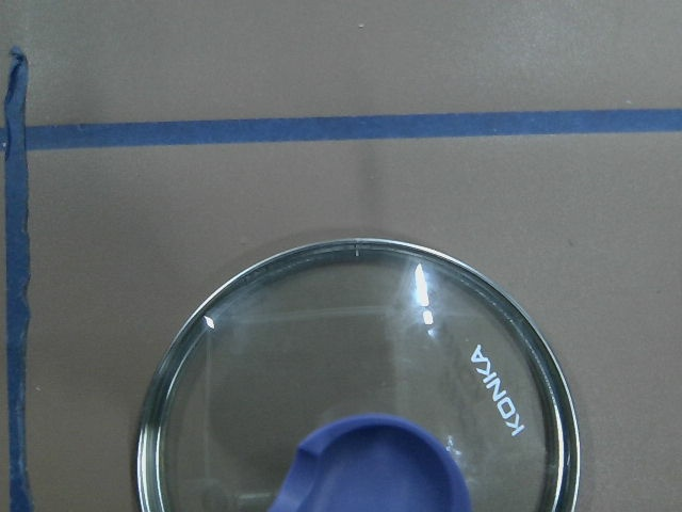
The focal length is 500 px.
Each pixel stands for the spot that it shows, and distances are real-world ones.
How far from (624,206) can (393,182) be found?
99 mm

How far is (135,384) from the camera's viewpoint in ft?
0.66

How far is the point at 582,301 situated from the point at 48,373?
222 millimetres

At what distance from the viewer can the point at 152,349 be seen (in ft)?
0.66

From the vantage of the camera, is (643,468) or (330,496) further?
(643,468)

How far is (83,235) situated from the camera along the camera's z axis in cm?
20.2

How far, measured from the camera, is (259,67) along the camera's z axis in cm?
20.6

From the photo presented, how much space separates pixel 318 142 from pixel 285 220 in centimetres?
3.5

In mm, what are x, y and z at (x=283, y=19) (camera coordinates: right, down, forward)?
(-24, -100, 207)

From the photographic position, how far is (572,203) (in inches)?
8.24

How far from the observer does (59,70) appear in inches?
8.02

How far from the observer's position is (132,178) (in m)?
0.20

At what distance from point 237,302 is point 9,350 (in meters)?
0.09

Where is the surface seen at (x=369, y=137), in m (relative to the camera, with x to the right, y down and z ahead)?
(0.012, -0.051, 0.207)

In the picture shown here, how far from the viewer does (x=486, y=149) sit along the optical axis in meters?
0.21

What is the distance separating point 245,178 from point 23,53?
10.5 cm

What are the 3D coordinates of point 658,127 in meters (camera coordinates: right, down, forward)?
(0.135, -0.056, 0.211)

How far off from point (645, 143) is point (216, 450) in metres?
0.22

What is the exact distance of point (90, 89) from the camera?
0.20m

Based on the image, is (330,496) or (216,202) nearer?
(330,496)
